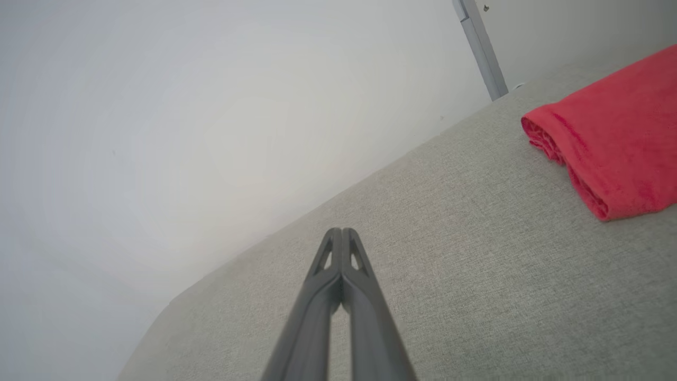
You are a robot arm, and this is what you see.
Ranking the spot at (281, 234) and the spot at (461, 249) by depth, the farther comes out as the spot at (281, 234).
The spot at (461, 249) and the spot at (449, 325) are 6.4cm apart.
The distance between the lens and the spot at (421, 193) is 30.9cm.
Of the spot at (243, 26) and the spot at (209, 281), the one farther from the camera is the spot at (209, 281).
Taking depth into account, the spot at (209, 281) and the spot at (281, 234) are 22.1cm apart.
In this image, the depth of the spot at (449, 325) is roughly 18.6cm.
From the lens, the spot at (587, 302) is about 14.7cm away.
